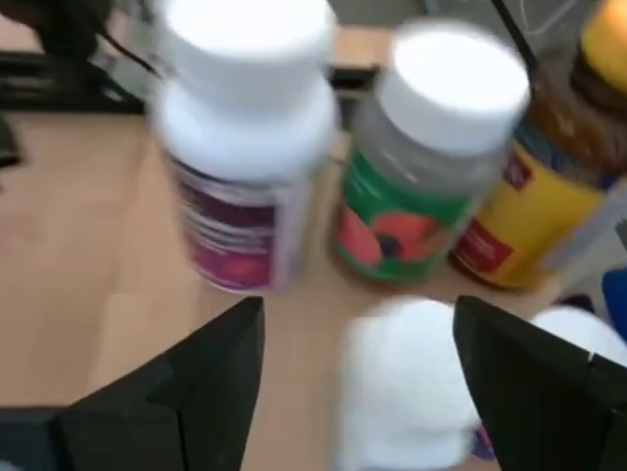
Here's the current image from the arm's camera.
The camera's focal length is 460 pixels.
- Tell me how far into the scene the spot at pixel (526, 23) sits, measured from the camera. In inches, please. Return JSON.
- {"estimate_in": 87.0}
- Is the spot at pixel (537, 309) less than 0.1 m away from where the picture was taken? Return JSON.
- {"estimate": false}
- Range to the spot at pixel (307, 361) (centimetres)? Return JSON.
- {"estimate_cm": 20.8}
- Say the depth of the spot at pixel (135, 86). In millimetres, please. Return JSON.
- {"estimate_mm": 471}
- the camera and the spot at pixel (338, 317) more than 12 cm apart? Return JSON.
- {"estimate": true}
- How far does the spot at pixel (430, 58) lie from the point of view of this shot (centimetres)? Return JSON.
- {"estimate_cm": 15.3}
